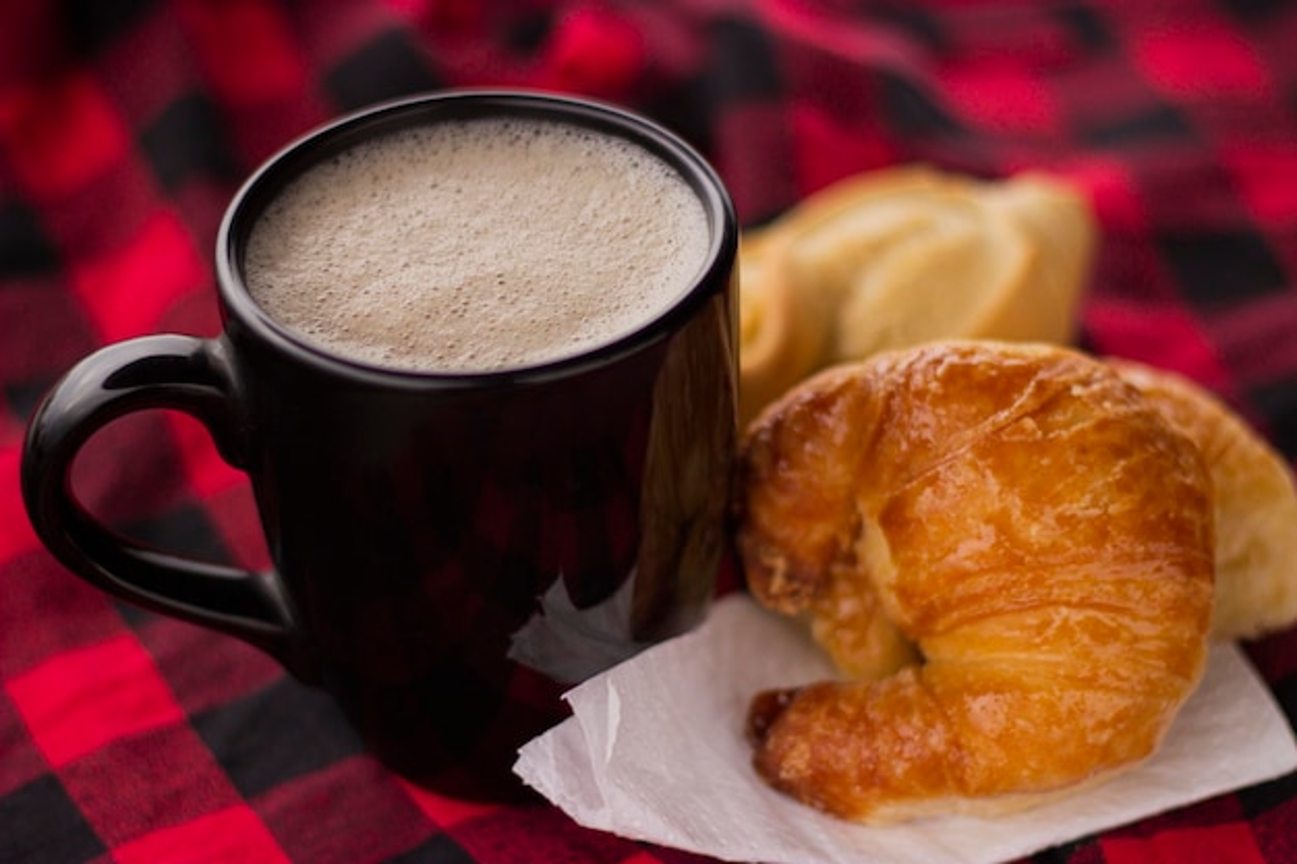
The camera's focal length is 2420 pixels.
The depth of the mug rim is 416 millimetres.
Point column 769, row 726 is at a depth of 417 millimetres.
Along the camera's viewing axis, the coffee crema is 387 millimetres out.
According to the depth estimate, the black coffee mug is 364 millimetres from the camera.
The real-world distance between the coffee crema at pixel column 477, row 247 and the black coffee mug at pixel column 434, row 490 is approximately 45 millimetres.
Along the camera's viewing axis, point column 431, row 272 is 382 millimetres out.
